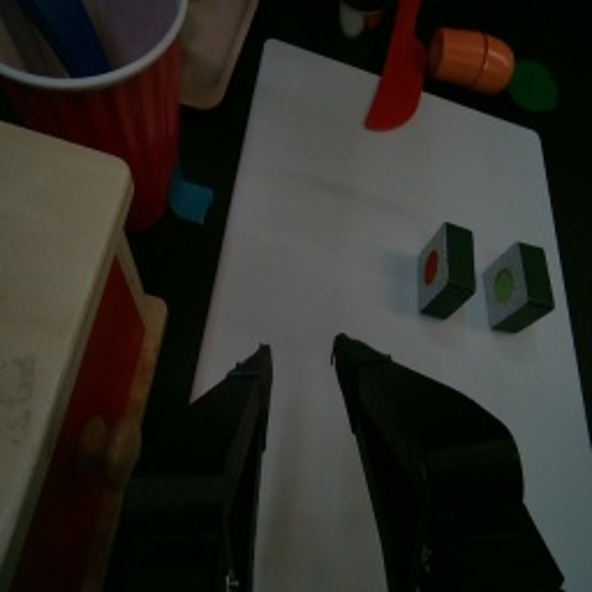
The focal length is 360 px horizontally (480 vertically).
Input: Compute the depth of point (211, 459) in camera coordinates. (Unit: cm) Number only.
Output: 7.4
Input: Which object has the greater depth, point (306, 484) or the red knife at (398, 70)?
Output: red knife at (398, 70)
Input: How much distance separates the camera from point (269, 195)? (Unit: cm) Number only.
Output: 25.1
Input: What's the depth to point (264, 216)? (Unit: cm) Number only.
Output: 24.5
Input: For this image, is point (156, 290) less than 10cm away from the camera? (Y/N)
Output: N.
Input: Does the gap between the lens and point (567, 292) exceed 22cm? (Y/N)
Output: Y.
